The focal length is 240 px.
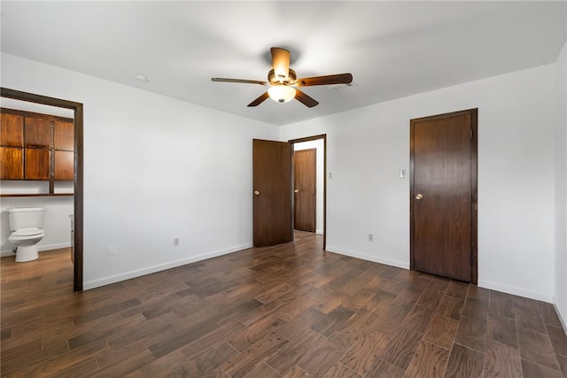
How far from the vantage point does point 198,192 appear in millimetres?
3764

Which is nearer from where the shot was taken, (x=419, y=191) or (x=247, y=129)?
(x=419, y=191)

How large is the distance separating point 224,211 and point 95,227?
178cm

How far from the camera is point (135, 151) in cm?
309

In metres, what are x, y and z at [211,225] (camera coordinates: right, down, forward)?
(-1.18, 0.59, 3.95)

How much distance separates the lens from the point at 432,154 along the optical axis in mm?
3156

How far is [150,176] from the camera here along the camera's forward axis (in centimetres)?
323

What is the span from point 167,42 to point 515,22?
9.09 ft

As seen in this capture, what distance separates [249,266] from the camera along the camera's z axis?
11.4ft

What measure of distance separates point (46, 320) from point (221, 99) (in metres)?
3.06

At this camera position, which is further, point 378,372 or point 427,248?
point 427,248

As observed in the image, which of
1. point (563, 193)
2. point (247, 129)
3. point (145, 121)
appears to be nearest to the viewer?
point (563, 193)

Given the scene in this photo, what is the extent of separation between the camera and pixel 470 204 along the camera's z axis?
2875 millimetres

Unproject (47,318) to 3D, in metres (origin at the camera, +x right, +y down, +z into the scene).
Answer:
(-2.10, 1.15, 2.15)

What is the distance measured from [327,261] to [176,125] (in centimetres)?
303

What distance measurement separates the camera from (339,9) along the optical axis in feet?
5.53

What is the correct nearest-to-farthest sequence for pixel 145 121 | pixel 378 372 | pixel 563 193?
pixel 378 372 → pixel 563 193 → pixel 145 121

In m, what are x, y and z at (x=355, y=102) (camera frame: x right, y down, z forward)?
(1.08, -1.30, 3.60)

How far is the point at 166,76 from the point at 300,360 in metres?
3.07

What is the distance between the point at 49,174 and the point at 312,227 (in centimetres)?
525

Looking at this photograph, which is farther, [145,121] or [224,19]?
[145,121]

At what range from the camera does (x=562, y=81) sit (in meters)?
2.19

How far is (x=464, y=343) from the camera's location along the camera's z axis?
183 centimetres
